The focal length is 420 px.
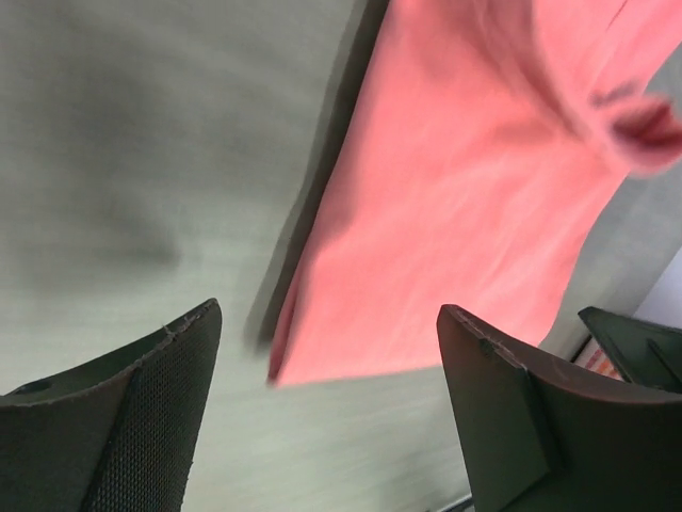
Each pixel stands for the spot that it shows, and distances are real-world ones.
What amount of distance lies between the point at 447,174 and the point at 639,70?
0.178 m

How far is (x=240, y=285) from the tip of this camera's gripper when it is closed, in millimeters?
51

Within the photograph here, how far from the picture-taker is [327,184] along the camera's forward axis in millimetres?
181

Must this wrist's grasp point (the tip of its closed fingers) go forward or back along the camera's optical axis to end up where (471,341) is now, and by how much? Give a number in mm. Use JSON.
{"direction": "back", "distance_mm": 38}

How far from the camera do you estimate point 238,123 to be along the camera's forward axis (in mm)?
146

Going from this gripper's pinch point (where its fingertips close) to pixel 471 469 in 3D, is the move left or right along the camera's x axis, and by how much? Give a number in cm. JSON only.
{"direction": "right", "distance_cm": 3.8}

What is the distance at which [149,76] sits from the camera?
12.4 cm

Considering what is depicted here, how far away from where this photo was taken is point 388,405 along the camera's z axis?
0.314 meters

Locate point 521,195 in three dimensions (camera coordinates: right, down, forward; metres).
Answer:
(0.100, -0.035, 0.233)

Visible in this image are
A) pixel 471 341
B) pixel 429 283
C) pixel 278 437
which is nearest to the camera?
pixel 471 341

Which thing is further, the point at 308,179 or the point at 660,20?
the point at 660,20

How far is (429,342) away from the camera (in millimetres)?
246

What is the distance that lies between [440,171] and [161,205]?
0.386 feet

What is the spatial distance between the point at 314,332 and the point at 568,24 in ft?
0.629

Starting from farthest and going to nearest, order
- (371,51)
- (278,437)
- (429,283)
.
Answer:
(278,437) → (429,283) → (371,51)

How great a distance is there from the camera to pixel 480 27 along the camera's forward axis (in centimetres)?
17.1

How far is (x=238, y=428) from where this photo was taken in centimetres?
22.6

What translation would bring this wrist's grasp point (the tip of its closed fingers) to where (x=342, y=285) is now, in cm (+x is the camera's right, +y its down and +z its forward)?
(0.4, -0.6, 4.3)

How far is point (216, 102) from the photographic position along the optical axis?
0.139m

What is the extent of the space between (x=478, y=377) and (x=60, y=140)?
133mm

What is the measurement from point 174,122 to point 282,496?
260mm

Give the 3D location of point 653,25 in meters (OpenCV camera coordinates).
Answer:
(0.188, -0.141, 0.250)

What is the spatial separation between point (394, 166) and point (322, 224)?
3.9 centimetres

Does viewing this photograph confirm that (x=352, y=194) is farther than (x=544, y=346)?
No

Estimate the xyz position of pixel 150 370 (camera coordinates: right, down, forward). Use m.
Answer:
(-0.041, 0.024, 0.089)

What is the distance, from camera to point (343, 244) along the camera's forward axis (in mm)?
182
